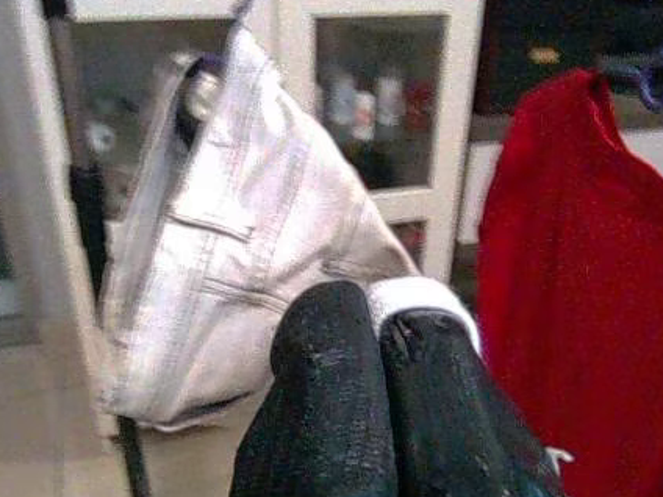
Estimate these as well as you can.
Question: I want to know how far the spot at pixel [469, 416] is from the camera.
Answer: 0.066 m

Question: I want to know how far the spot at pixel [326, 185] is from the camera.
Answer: 0.413 m

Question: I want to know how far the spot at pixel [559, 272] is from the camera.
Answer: 0.550 m

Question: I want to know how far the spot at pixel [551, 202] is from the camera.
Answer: 0.555 m

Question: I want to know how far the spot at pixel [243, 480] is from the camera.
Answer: 0.068 m

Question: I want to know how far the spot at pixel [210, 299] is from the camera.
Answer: 0.413 m

